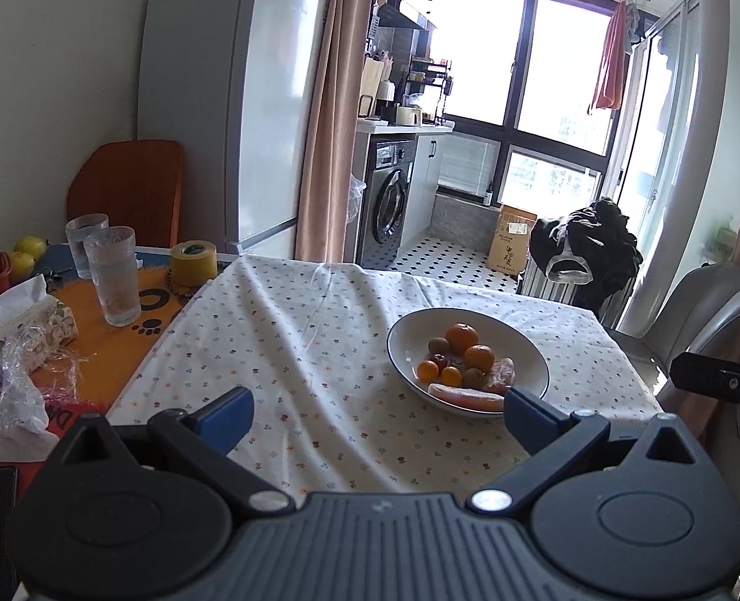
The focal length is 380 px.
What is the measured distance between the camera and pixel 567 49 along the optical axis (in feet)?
6.78

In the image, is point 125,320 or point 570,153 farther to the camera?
point 570,153

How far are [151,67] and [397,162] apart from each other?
137.3cm

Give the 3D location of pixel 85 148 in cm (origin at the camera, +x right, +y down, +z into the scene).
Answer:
(-97.1, -51.2, 94.5)

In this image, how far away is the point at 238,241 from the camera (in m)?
1.10

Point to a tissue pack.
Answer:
(25, 316)

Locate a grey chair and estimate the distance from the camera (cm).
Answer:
[692,311], 97.1 cm

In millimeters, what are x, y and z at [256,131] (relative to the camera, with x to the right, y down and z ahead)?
(-336, -496, 1009)

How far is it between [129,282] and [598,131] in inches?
117.06

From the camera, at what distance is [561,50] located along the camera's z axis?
209.7cm

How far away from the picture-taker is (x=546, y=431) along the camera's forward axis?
0.323 feet

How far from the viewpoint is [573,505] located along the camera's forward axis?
52 mm

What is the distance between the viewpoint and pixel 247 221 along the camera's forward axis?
111.8 cm

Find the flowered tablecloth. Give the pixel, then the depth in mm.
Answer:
(307, 357), 461 mm

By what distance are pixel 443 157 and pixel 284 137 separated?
6.769 ft

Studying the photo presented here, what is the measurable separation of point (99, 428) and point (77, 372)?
41.1 cm

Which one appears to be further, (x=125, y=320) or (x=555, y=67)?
(x=555, y=67)

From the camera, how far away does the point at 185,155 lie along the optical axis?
1046 mm

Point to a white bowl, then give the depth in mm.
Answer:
(410, 339), 492 mm

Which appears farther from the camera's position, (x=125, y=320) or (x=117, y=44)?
(x=117, y=44)

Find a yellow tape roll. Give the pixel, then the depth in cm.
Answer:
(194, 264), 56.7 cm

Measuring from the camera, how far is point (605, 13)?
70.14 inches
